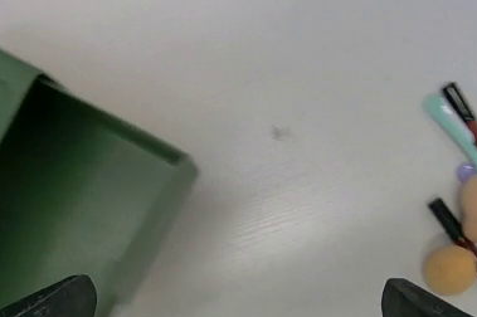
> Does the round tan sponge at pixel <451, 266> have a width larger than 63 mm? (yes/no)
No.
